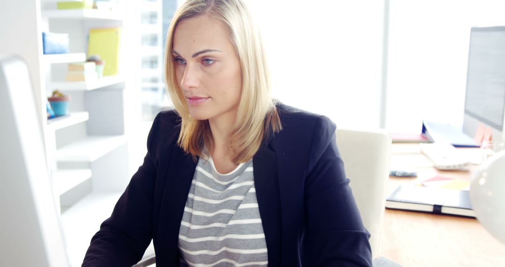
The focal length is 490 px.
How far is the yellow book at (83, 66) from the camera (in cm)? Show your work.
Opposite edges: (67, 66), (95, 66)
Real size ≈ 13.1 cm
Size in the image = 95 - 67 = 28 px
Distance from the camera = focal length · real size / size in the image = 490 · 13.1 / 28 = 229.2 cm
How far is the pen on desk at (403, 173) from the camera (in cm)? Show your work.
Opposite edges: (389, 173), (417, 174)
Real size ≈ 10.7 cm
Size in the image = √((417 - 389)² + (174 - 173)²) = 28 px
Distance from the camera = focal length · real size / size in the image = 490 · 10.7 / 28 = 187.2 cm
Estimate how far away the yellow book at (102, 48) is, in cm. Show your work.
Opposite edges: (107, 27), (104, 76)
Real size ≈ 26.0 cm
Size in the image = √((107 - 104)² + (76 - 27)²) = 49 px
Distance from the camera = focal length · real size / size in the image = 490 · 26.0 / 49 = 260.0 cm
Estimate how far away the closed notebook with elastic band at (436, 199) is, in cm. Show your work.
Opposite edges: (386, 198), (472, 207)
Real size ≈ 27.1 cm
Size in the image = √((472 - 386)² + (207 - 198)²) = 86 px
Distance from the camera = focal length · real size / size in the image = 490 · 27.1 / 86 = 154.4 cm
